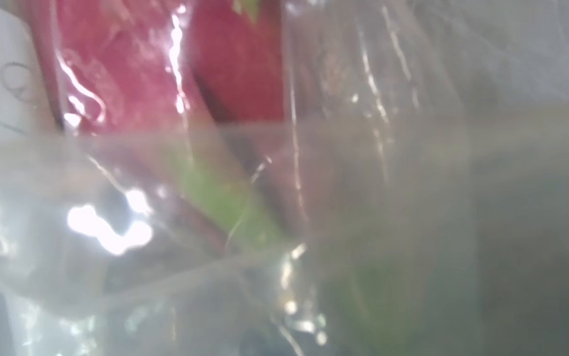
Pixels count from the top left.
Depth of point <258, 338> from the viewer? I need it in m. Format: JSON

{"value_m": 0.118}

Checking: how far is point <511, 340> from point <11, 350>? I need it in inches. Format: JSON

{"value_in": 7.1}

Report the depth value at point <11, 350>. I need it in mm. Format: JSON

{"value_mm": 114}

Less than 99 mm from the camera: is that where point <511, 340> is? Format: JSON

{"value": false}

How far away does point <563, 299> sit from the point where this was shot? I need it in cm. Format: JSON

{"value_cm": 13.0}

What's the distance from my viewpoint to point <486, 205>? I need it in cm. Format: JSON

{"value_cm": 13.9}

